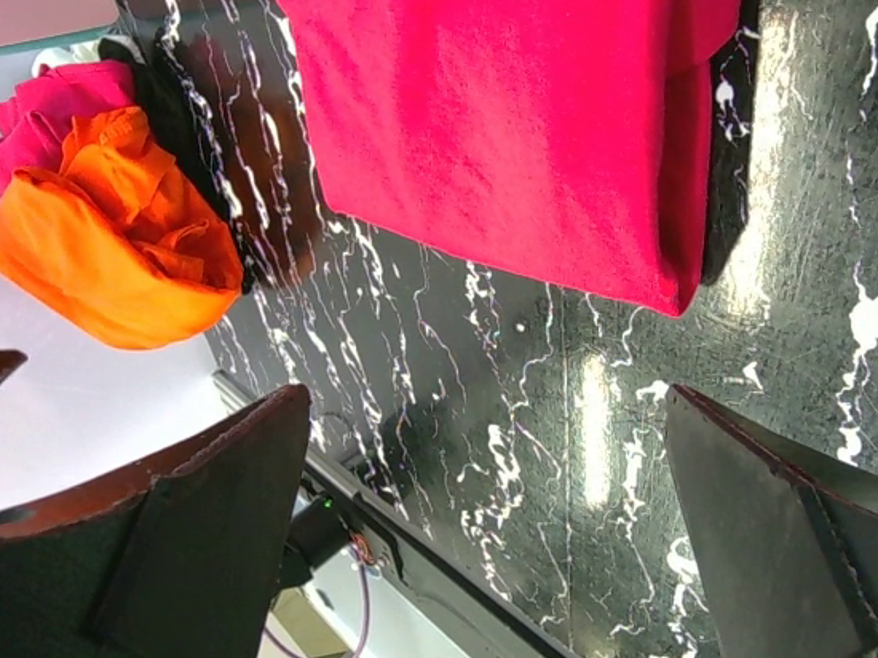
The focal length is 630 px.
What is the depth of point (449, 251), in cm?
29.0
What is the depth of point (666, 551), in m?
0.330
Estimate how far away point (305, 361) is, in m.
0.583
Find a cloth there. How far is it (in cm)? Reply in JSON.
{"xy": [109, 238], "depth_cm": 47.7}
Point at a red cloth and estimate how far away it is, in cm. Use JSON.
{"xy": [506, 79], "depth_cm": 21.0}
